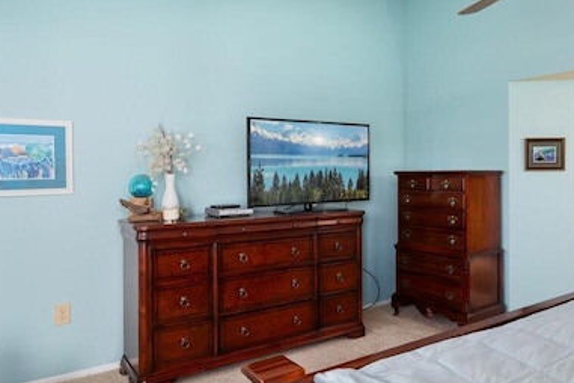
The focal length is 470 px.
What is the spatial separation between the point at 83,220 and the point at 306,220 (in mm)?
1477

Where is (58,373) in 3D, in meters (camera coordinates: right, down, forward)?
(-1.45, 1.16, 3.28)

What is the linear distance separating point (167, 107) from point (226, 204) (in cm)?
83

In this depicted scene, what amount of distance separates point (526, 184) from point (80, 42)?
134 inches

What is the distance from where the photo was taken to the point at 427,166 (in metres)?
4.33

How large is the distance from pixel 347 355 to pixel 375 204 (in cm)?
156

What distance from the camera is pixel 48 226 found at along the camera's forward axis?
3222 millimetres

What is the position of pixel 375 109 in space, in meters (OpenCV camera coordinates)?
(0.86, -0.79, 4.39)

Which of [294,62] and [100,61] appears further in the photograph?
[294,62]

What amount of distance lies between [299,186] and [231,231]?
812mm

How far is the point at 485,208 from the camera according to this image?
3572 millimetres

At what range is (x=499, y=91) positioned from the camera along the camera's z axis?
11.8ft

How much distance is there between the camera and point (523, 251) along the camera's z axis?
360 centimetres

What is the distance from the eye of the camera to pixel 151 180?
3.36 m

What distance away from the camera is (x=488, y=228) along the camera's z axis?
11.8 ft

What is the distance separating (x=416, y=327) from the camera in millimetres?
3836

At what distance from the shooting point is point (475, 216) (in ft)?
11.5

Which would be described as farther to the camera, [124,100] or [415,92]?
[415,92]

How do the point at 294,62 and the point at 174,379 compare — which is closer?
the point at 174,379

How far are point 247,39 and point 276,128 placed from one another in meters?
0.78

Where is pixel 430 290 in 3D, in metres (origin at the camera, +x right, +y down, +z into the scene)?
(1.21, 0.83, 3.84)
